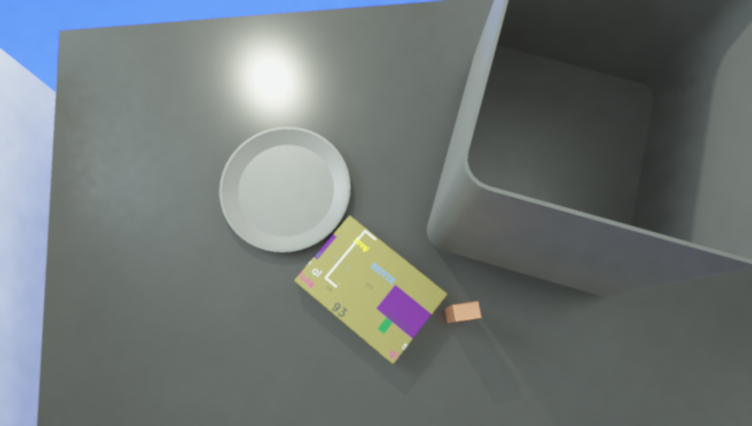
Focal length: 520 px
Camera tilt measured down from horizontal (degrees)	76 deg
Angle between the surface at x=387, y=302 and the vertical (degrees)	90 deg
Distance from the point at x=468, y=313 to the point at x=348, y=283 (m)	0.143 m
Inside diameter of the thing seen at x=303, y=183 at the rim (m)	0.159 m
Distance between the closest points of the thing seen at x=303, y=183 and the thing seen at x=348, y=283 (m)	0.007 m
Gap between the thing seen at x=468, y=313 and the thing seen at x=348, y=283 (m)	0.009 m
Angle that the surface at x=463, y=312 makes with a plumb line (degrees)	90 deg
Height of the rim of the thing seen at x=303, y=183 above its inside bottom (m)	0.010 m
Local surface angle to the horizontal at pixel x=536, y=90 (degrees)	0 deg
